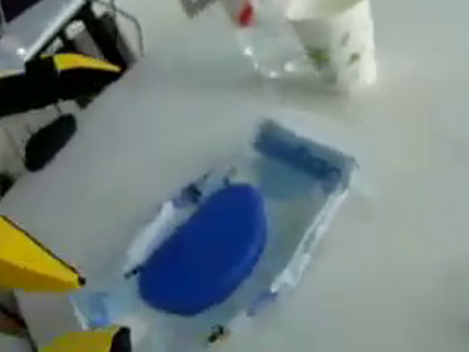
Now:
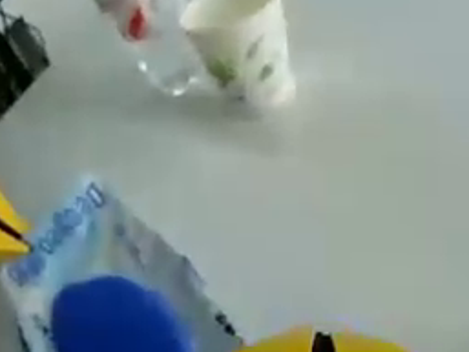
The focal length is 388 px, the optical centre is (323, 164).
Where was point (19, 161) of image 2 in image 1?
[122, 125]
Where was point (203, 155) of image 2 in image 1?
[298, 122]
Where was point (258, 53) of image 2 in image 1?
[348, 43]
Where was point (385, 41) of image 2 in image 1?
[454, 41]
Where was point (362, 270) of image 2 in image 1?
[422, 209]
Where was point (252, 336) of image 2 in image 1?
[329, 255]
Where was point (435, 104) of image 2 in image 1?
out of view
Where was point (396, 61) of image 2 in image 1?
[462, 57]
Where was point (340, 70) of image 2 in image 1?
[415, 62]
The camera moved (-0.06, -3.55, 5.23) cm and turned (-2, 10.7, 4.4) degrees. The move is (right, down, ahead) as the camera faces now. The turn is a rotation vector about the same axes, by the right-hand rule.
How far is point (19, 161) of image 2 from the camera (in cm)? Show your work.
Same point in image 1: (122, 125)
Lens distortion: too large to triangulate
Depth by eye ≈ 30.8 cm
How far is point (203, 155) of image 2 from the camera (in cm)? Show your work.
Same point in image 1: (298, 122)
Lens distortion: small
With the camera's turn undone = (298, 122) rotated by (2, -10.7, -4.4) degrees = (219, 112)
Parallax in y = 112 − 155 = -43 px
Pixels from centre = 112 − 164 = -52 px
Depth = (focal length × move down − pixels from centre × move ahead) / parallax = (388 × (-3.55) − (-52) × 5.23) / (-43) = (-1377.4 − (-271.96)) / (-43) = -1105.44 / (-43) = 25.7 cm
